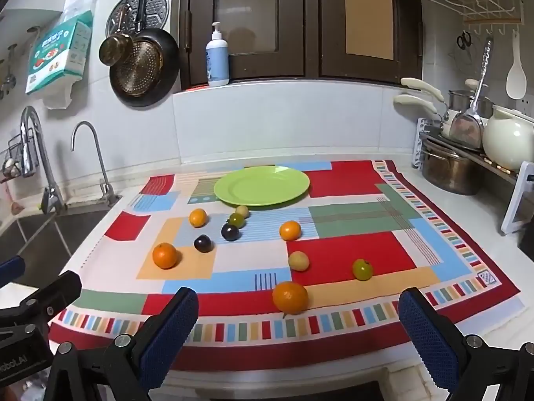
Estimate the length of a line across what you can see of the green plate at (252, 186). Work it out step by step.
True span ≈ 21.8 cm
Edge pixels: (214, 189), (309, 182)
Span in pixels = sqrt((309 - 214)^2 + (189 - 182)^2) = 95 px
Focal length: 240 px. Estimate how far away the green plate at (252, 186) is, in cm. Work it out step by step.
Depth = focal length * true span / span in pixels = 240 * 21.8 / 95 = 55.1 cm
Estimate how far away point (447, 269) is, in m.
0.32
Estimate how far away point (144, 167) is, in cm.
61.2
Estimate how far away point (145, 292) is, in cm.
28.1
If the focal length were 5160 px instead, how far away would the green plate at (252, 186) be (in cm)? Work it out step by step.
Depth = focal length * true span / span in pixels = 5160 * 21.8 / 95 = 1184.1 cm
